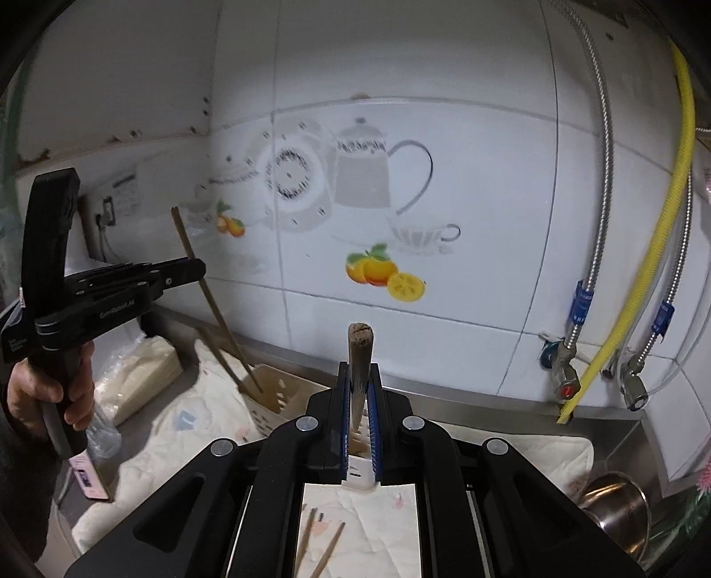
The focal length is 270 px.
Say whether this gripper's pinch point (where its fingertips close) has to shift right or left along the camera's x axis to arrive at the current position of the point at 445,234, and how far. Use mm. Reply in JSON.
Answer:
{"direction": "right", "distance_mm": 97}

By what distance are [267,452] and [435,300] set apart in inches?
11.16

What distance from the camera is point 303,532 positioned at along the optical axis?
0.850ft

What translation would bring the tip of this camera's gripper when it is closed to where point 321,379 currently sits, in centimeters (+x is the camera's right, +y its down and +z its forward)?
(-5.2, 8.2, 27.9)

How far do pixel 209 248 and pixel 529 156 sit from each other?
47.5 centimetres

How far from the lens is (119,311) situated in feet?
0.375

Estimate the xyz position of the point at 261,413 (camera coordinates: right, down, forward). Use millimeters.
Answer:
(-118, 139, 309)

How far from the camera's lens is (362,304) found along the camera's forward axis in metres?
0.358

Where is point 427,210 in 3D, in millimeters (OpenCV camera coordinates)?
(77, -97, 274)

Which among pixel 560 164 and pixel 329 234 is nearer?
pixel 560 164

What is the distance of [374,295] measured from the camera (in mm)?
343

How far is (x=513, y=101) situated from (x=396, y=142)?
5.44 inches

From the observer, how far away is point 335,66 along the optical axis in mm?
226

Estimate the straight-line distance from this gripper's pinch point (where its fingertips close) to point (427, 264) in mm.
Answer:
206

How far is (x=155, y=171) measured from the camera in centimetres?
38.6

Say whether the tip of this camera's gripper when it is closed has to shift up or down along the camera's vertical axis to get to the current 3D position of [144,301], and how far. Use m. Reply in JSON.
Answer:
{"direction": "up", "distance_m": 0.037}

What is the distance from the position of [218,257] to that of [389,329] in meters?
0.302

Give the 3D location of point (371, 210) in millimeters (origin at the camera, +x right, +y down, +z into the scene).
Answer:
(18, -103, 297)

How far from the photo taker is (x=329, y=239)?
1.088 feet

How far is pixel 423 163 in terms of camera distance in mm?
253

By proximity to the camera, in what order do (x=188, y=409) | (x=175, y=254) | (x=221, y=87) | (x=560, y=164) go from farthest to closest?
(x=175, y=254)
(x=188, y=409)
(x=221, y=87)
(x=560, y=164)

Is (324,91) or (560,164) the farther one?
(324,91)

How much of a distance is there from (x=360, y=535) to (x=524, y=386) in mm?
304

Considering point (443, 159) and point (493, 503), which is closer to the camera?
point (493, 503)

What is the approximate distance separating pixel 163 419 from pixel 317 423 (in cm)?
49.3

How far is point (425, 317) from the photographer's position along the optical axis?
333 mm

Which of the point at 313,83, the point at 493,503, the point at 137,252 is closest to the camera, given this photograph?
the point at 493,503
